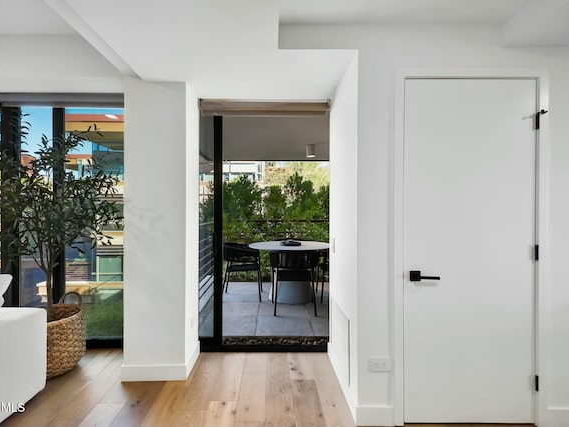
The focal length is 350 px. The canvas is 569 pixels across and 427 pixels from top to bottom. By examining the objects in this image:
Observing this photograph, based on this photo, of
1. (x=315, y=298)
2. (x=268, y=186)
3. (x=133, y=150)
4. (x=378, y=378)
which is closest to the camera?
(x=378, y=378)

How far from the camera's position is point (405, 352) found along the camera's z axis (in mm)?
2122

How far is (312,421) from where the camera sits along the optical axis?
82.5 inches

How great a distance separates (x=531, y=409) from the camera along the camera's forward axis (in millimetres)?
2135

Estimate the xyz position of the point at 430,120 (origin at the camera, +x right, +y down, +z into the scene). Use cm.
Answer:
(88, -56, 213)

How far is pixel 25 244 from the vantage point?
2.52 meters

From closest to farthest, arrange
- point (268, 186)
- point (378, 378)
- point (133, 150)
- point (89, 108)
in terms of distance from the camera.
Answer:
point (378, 378), point (133, 150), point (89, 108), point (268, 186)

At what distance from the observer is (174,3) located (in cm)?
156

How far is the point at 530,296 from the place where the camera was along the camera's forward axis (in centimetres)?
215

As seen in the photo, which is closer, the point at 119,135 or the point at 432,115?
the point at 432,115

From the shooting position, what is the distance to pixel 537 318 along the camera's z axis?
2139mm

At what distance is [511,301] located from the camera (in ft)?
7.03

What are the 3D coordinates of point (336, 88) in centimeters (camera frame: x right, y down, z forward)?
(40, -98, 273)

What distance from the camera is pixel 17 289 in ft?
9.98

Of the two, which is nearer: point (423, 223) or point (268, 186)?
point (423, 223)

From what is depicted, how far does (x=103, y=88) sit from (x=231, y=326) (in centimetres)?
259

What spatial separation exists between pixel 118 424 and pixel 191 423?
1.41ft

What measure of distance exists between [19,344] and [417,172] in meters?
2.61

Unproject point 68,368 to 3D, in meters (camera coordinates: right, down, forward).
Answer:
(-1.67, 1.19, 2.63)

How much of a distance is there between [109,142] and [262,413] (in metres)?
2.55

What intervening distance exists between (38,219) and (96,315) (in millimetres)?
1126

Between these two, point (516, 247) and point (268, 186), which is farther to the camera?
point (268, 186)

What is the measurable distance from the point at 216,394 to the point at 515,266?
82.4 inches
